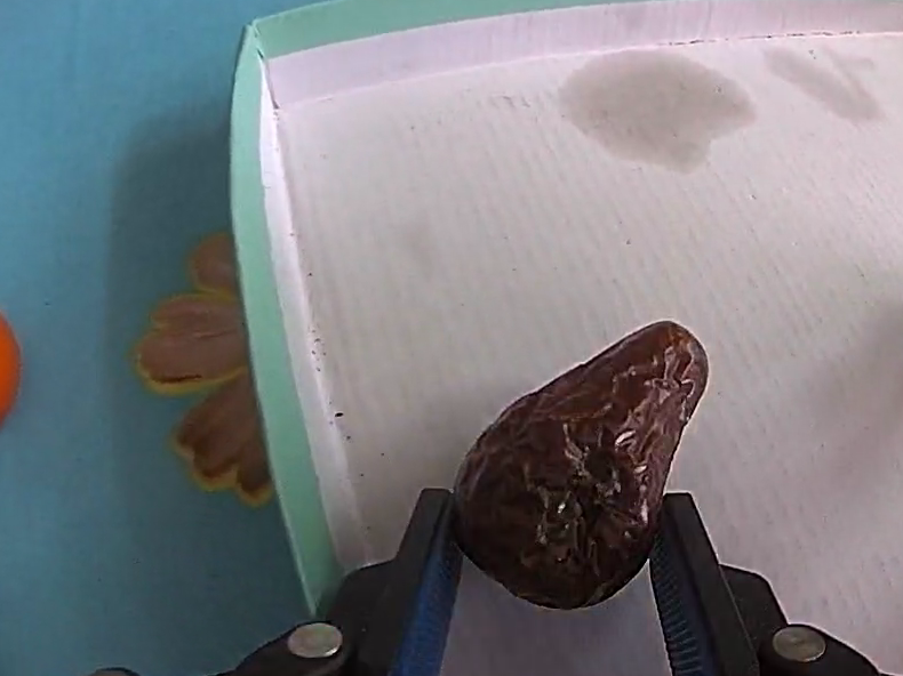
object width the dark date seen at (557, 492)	0.030 m
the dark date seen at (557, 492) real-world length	0.046 m
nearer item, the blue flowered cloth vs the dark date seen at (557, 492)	the dark date
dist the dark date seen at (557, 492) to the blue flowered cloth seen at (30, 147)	0.191 m
